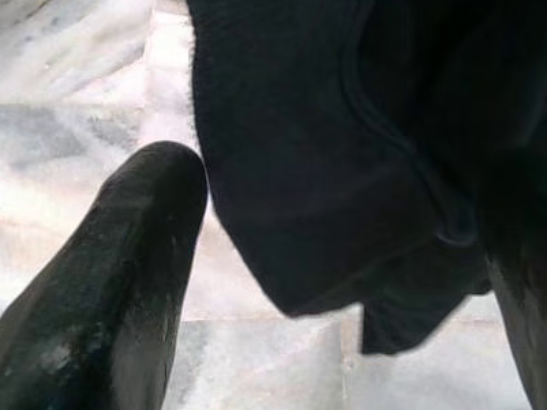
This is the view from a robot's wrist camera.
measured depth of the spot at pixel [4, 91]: 89.0 cm
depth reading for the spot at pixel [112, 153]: 84.0 cm
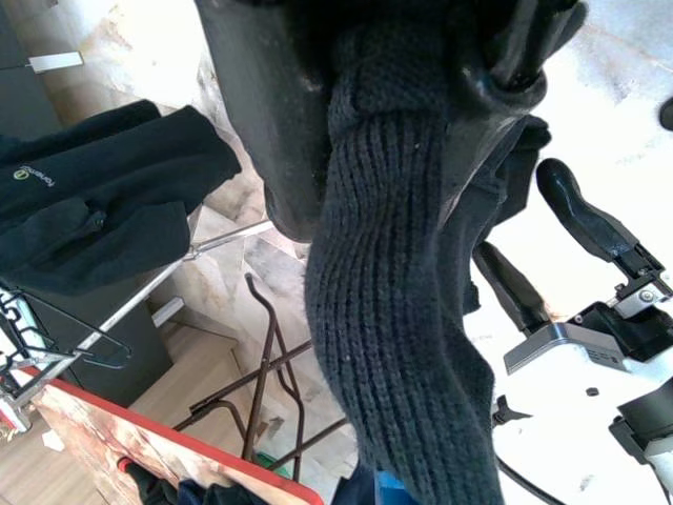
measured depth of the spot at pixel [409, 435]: 6.1 cm
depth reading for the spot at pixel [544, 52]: 7.3 cm
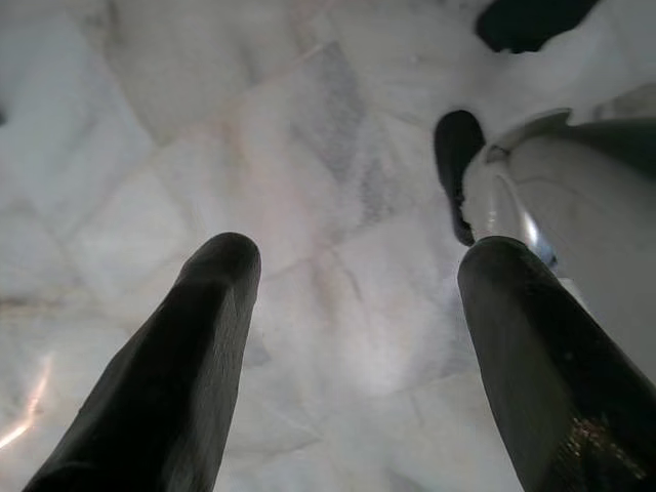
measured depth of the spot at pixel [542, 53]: 51.1 cm
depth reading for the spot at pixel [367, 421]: 70.3 cm
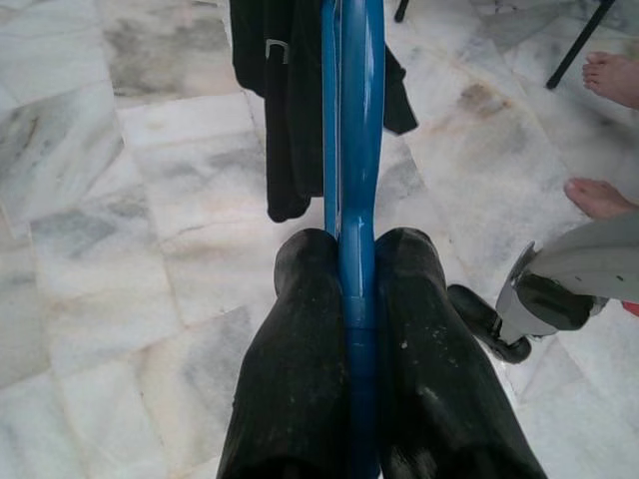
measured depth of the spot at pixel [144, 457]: 70.6 cm
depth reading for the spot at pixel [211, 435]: 71.9 cm
